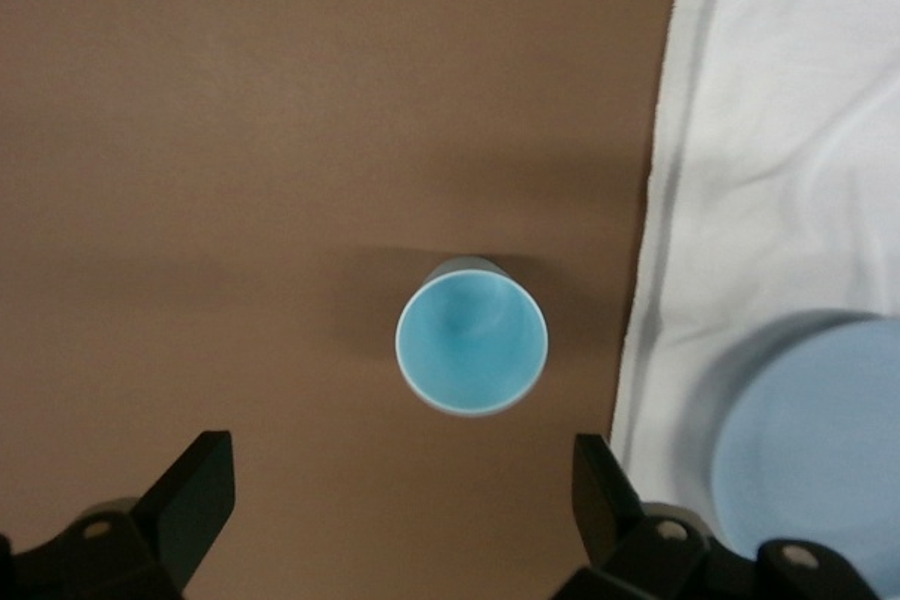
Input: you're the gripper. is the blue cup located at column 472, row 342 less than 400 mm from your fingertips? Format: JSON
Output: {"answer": true}
